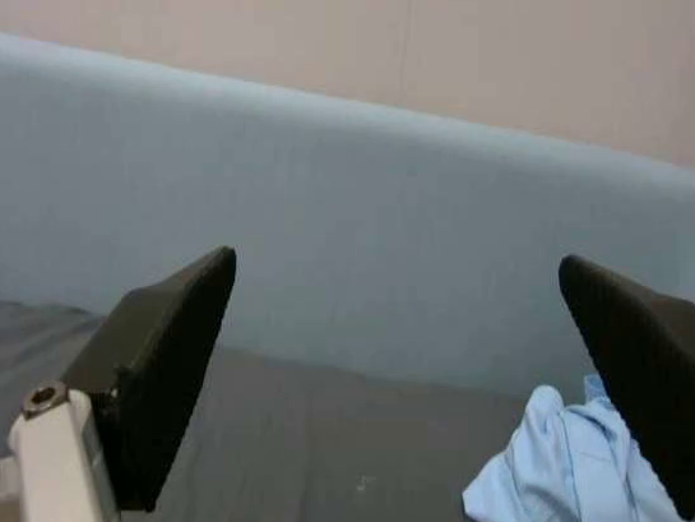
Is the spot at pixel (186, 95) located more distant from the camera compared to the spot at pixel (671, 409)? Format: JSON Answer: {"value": true}
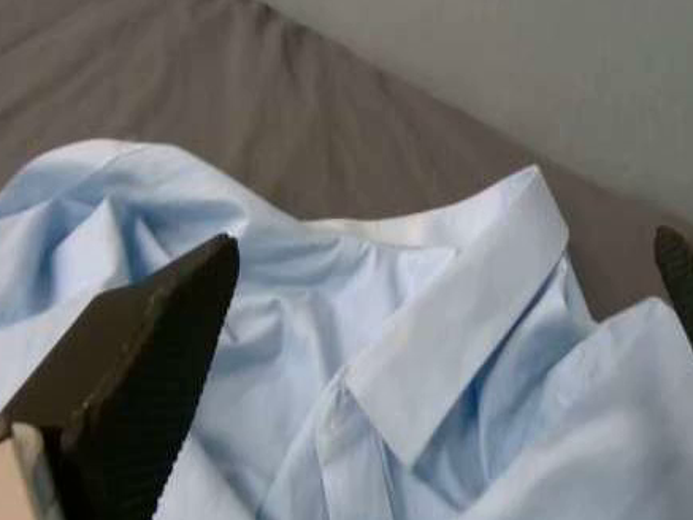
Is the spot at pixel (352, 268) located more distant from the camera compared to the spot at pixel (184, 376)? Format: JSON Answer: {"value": true}
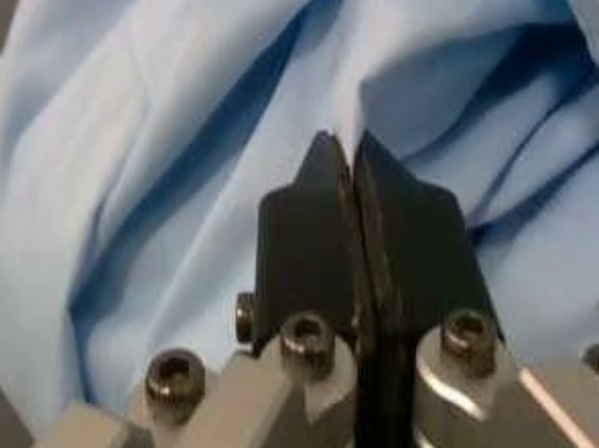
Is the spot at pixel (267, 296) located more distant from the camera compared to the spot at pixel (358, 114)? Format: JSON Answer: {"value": false}
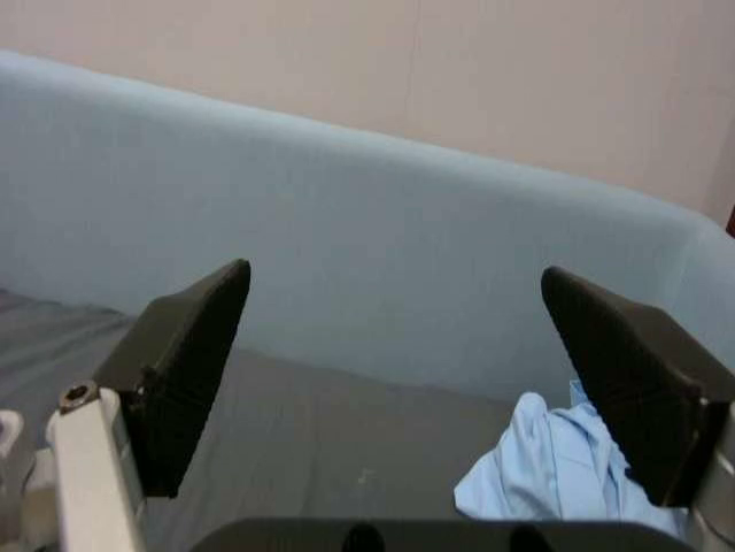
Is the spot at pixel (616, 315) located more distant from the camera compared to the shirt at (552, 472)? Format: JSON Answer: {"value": false}
